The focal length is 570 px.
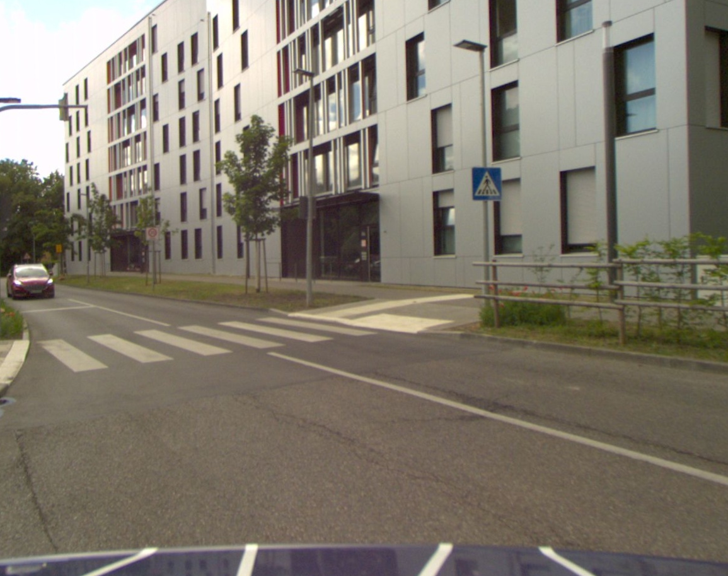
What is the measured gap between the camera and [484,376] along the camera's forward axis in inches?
304

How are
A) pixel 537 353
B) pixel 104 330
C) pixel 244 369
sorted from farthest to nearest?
pixel 104 330 → pixel 537 353 → pixel 244 369

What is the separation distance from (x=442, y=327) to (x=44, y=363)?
7.39 meters

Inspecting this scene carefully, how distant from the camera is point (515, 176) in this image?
1753 cm

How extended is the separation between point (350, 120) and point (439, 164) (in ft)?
19.1

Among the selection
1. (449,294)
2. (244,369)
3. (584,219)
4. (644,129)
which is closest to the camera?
(244,369)

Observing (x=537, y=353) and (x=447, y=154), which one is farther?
(x=447, y=154)

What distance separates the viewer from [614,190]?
1514 cm

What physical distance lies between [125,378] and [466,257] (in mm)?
13478

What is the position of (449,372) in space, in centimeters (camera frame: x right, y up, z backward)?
(101, -110, -800)

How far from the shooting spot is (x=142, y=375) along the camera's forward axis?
7.88 metres

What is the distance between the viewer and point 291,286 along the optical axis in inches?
898

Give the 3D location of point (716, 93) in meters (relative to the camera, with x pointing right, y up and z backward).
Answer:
(7.76, 4.46, -14.71)

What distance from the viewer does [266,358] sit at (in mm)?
9151

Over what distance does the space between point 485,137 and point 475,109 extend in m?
1.01

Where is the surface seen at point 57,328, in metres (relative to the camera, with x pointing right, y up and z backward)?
(-7.98, -1.08, -13.65)

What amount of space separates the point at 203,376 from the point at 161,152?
40.1m

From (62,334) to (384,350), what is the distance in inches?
311

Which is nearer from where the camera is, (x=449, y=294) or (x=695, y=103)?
(x=695, y=103)

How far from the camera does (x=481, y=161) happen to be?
18.5 m

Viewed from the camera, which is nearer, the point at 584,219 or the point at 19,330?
the point at 19,330

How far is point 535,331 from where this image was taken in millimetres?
10029

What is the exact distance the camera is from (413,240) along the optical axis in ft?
69.7
